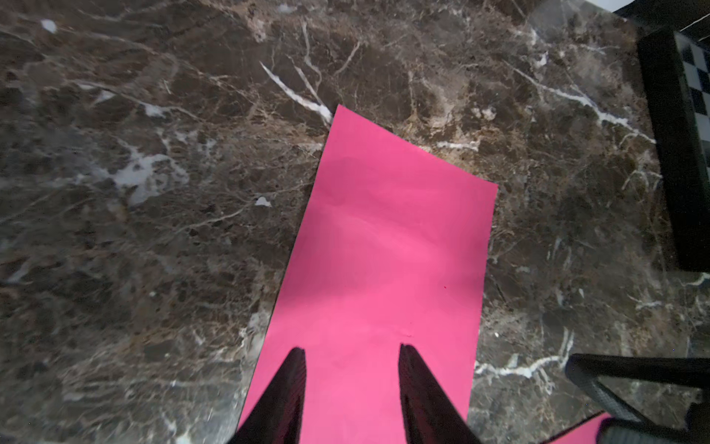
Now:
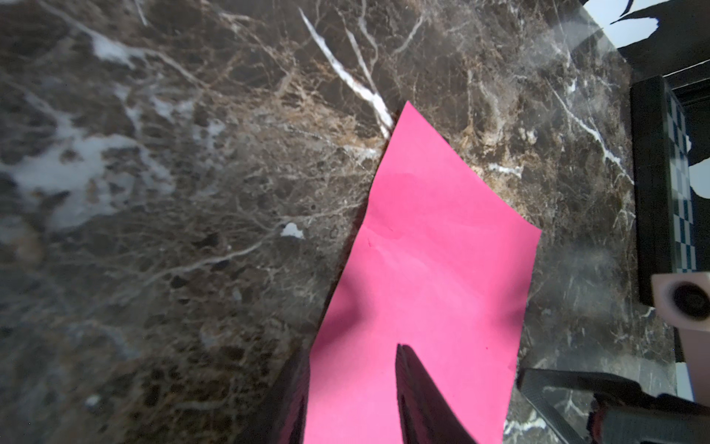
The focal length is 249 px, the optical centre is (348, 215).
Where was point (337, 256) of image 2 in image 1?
[296, 218]
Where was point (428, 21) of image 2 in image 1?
[365, 43]
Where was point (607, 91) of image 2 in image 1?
[597, 55]
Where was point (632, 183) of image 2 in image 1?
[653, 142]
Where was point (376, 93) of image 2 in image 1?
[322, 104]
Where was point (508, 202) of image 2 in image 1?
[463, 173]
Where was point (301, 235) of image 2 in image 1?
[269, 204]
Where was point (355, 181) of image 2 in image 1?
[308, 166]
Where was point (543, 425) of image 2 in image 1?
[527, 375]
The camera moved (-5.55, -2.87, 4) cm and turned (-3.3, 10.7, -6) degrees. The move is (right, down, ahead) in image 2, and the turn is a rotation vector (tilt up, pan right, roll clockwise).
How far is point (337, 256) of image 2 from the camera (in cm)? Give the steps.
Match in image 1: (296, 218)
Lens distortion: small
Without the rotation = (296, 218) rotated by (3.3, -10.7, 6) degrees = (246, 195)
Shift in x = 246 - 337 = -91 px
Pixels from centre = 246 - 348 = -102 px
Depth = (focal length × move right - pixels from centre × move ahead) / shift = (249 × (-5.55) - (-102) × 4) / (-91) = (-1381.95 - (-408)) / (-91) = -973.95 / (-91) = 10.7 cm
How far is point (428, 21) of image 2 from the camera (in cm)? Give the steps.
Match in image 1: (365, 43)
Lens distortion: small, but non-square pixels can throw off triangulation
Depth by eye ≈ 14.6 cm
